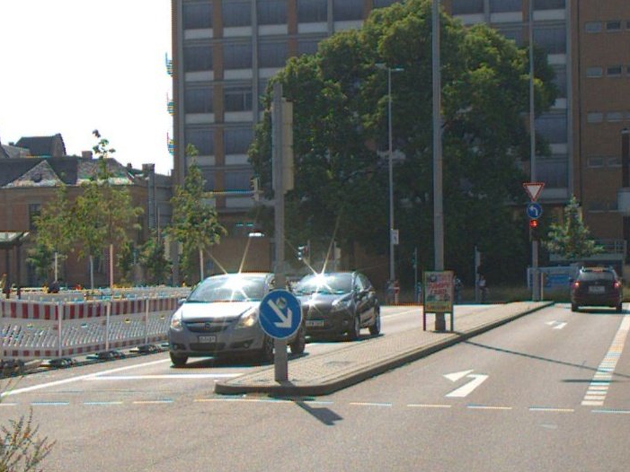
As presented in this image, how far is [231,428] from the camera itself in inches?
553

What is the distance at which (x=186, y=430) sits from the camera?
45.7 feet

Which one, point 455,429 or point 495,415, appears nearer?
point 455,429

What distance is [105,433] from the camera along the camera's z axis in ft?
44.4

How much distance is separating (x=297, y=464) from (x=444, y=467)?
3.82 feet

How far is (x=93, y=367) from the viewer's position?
24.5 metres

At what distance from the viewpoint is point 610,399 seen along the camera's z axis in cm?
1715

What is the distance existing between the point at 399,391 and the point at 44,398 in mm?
4473

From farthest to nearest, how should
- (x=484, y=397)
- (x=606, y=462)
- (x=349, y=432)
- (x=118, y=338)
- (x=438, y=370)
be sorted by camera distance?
1. (x=118, y=338)
2. (x=438, y=370)
3. (x=484, y=397)
4. (x=349, y=432)
5. (x=606, y=462)

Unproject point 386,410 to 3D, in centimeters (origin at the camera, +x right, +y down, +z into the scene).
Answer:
(77, 181, 1572)

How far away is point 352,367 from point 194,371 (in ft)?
9.61

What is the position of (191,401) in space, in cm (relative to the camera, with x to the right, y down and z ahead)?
(-144, 185, 1690)

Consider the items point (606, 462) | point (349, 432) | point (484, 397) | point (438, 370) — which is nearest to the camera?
point (606, 462)

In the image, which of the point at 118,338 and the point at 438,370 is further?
the point at 118,338

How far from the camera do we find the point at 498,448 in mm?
12623

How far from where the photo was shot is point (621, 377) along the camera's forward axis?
66.7 ft

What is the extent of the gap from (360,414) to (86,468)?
15.5 feet

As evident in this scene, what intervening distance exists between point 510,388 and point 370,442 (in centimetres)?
583

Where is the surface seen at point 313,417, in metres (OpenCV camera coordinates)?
(-0.02, 1.80, 15.04)

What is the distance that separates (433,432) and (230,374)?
7990 mm

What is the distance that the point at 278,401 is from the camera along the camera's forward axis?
16754mm

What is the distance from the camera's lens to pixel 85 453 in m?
12.0
